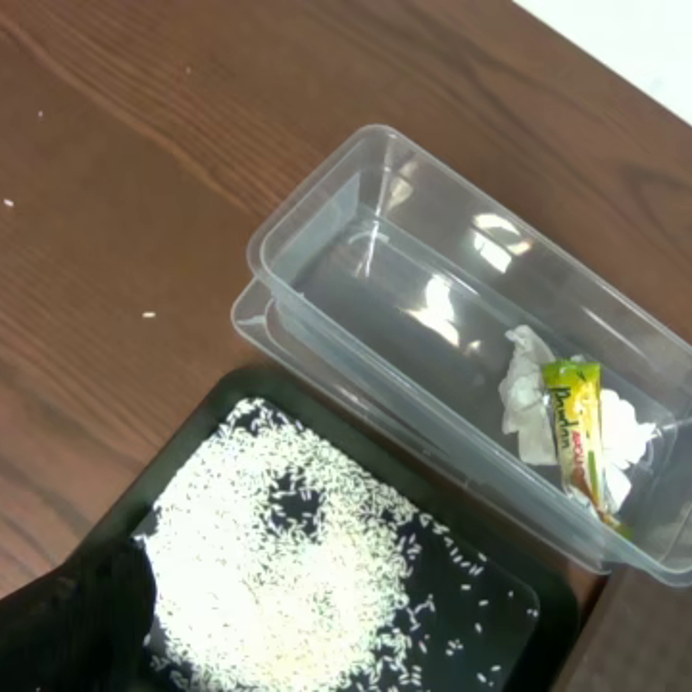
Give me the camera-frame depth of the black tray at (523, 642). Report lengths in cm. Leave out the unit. 40.9
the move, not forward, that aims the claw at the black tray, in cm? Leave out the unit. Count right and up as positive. [6.6, -28.2]
